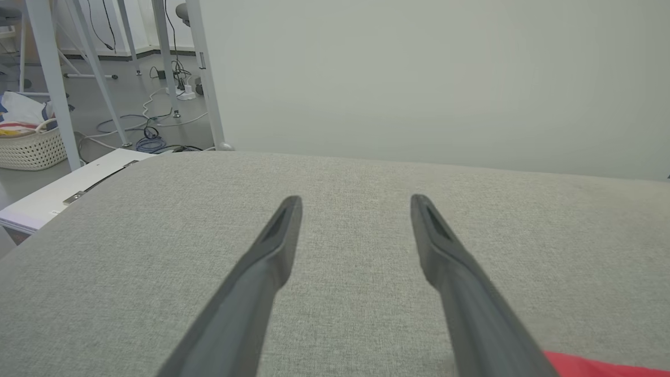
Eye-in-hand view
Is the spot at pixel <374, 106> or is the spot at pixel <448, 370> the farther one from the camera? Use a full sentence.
Of the spot at pixel <374, 106> and the spot at pixel <448, 370>, the one with the larger depth is the spot at pixel <374, 106>.
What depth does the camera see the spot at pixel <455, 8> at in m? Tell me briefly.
The depth of the spot at pixel <455, 8> is 0.481 m.
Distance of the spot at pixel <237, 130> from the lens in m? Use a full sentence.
The spot at pixel <237, 130> lies at roughly 0.685 m from the camera.
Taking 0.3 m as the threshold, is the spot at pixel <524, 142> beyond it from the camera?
Yep.
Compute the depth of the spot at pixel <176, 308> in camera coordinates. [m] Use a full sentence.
The spot at pixel <176, 308> has a depth from the camera of 0.213 m.
